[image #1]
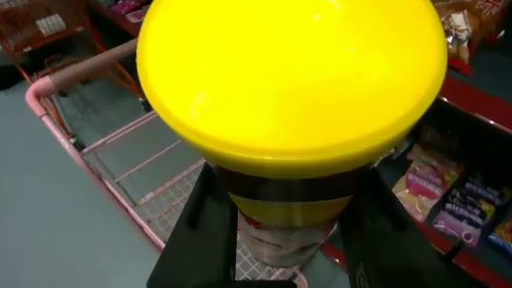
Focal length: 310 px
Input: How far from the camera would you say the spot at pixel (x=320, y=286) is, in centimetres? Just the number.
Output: 119.2
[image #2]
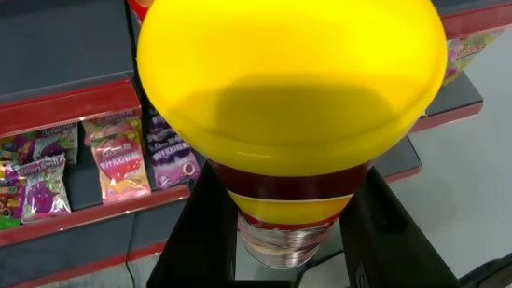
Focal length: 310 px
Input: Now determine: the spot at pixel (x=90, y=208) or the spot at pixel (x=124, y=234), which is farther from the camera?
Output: spot at pixel (x=124, y=234)
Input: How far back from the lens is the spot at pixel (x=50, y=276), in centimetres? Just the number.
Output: 101.2
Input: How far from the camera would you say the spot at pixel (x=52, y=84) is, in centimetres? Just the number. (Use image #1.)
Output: 70.3
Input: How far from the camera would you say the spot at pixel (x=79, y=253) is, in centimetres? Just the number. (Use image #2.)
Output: 104.0
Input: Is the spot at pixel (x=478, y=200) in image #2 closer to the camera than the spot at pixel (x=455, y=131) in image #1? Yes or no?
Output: no
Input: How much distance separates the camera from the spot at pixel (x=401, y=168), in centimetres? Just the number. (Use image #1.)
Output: 90.9
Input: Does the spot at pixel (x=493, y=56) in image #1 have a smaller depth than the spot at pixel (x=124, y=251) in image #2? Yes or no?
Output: yes
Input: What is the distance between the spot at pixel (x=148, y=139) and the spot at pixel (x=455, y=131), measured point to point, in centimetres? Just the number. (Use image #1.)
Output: 149.2
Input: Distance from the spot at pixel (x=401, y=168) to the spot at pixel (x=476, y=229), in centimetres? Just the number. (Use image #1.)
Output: 24.1
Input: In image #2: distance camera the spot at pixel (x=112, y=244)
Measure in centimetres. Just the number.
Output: 105.7
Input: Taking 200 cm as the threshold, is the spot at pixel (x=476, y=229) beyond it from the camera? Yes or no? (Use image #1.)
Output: no
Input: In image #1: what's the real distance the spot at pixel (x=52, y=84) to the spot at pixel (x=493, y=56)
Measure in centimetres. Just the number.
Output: 93.4
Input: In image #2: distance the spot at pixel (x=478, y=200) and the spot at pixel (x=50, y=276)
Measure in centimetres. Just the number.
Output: 159.1
